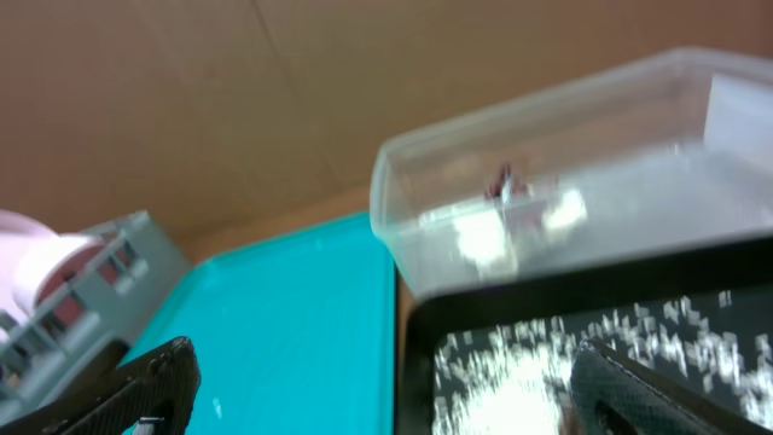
**Determine which is closer to the fingertips between the black tray seen at (698, 272) and the dish rack seen at (50, 349).**
the black tray

**The teal tray seen at (280, 308) — depth?**
422 millimetres

**Compared with the jaws, is the teal tray seen at (280, 308) on the left or the right?**
left

